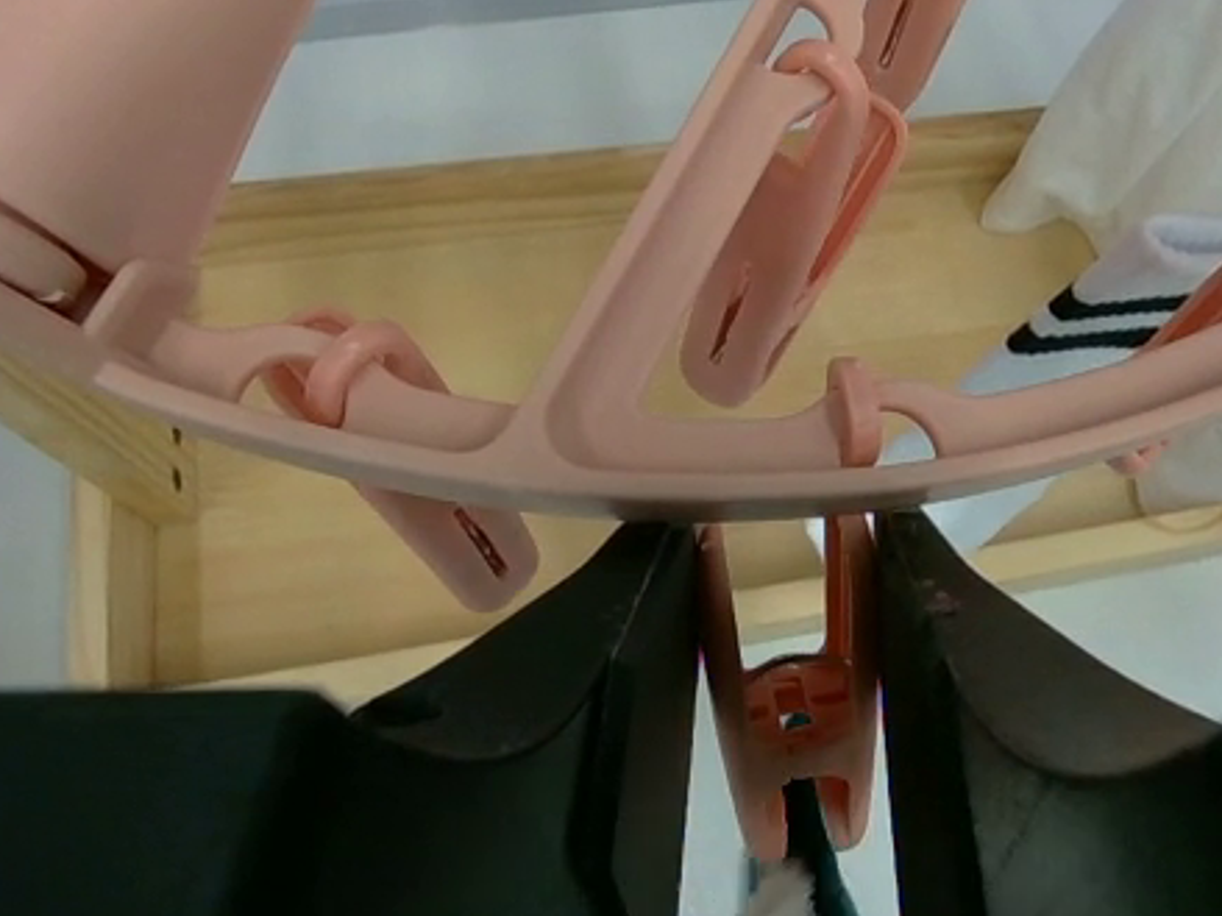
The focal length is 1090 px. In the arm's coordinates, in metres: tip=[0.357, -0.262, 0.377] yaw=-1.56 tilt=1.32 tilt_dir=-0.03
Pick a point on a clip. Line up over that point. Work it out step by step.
Clip: pixel (304, 393)
Where the gripper would land: (781, 509)
Gap right in the image ≈ -0.054 m
Gap up in the image ≈ -0.002 m
Image right, in the arm's axes = (cos(yaw), sin(yaw)) = (cos(-1.56), sin(-1.56)) = (0.011, -1.000)
Image up, in the arm's axes = (-sin(yaw), cos(yaw)) = (1.000, 0.011)
Move = gap right * image right + gap up * image up = -0.054 * (0.011, -1.000) + (-0.002) * (1.000, 0.011) = (-0.003, 0.054) m
New position = tip + move = (0.357, -0.262) + (-0.003, 0.054) = (0.354, -0.208) m
Length of the move = sqrt((-0.003)^2 + 0.054^2) = 0.054 m
Lined up before the move (within 0.02 m)? 0.054 >= 0.02, so no
